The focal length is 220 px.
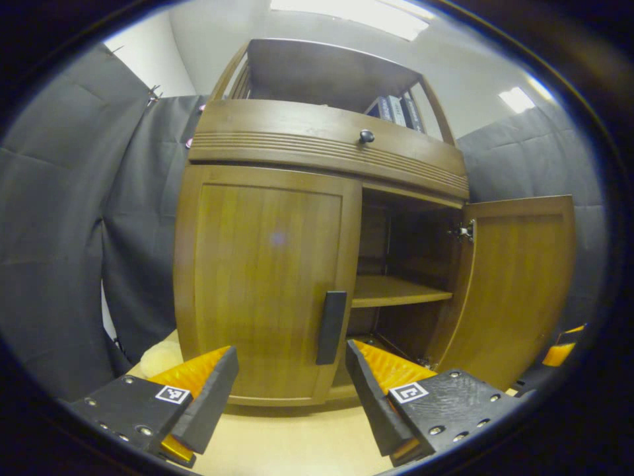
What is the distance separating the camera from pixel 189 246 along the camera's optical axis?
0.827 feet

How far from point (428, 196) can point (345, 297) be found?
26.7 centimetres

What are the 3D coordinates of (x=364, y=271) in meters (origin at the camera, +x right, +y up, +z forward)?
(0.162, -0.125, 0.688)

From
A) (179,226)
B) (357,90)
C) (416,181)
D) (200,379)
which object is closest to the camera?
(200,379)

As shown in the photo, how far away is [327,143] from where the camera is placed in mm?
307

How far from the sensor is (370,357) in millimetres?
115

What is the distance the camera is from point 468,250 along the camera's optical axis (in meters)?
0.356

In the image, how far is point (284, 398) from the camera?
30.9cm

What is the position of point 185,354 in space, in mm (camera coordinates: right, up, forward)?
(-214, -226, 252)

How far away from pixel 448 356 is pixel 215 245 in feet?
1.777

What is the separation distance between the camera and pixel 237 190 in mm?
268

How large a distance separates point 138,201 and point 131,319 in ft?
1.878

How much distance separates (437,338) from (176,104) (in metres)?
1.456

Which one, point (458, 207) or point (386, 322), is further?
point (386, 322)

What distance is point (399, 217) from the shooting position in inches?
25.61

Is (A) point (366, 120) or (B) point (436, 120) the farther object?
(B) point (436, 120)

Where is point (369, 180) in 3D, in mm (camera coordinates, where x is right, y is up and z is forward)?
(89, 108, 331)

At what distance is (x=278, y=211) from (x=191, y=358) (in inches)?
12.47

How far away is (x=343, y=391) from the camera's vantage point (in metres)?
0.382

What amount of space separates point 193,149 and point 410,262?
606 millimetres

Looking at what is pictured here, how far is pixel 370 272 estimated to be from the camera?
2.190ft

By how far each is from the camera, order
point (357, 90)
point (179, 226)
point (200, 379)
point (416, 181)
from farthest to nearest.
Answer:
1. point (357, 90)
2. point (416, 181)
3. point (179, 226)
4. point (200, 379)
